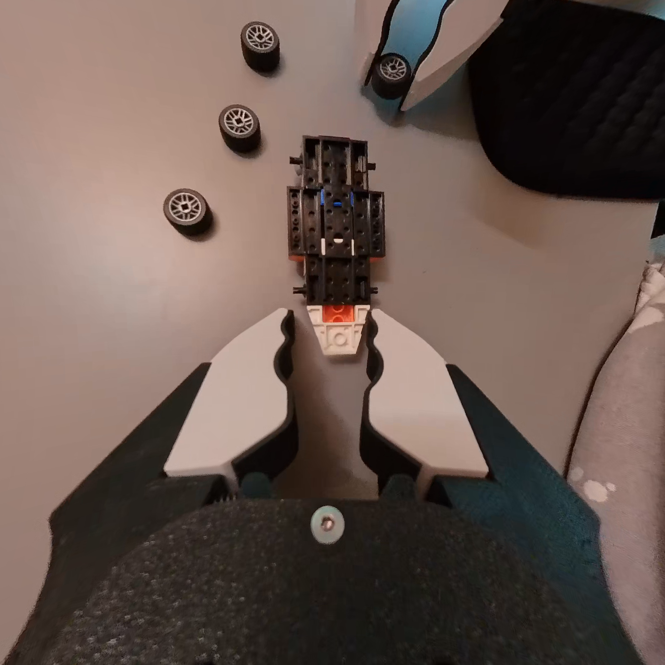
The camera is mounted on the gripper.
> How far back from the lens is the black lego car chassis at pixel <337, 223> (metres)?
0.135 metres from the camera.
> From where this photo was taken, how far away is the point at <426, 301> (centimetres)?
The camera is 16.4 centimetres from the point at <426, 301>.
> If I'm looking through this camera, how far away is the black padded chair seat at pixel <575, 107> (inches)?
That's 6.8 inches.
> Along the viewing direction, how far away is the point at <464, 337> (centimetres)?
Estimated at 16.6 centimetres.
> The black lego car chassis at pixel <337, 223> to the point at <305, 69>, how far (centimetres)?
The distance is about 11.0 centimetres.
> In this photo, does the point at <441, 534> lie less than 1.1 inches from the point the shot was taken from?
No.
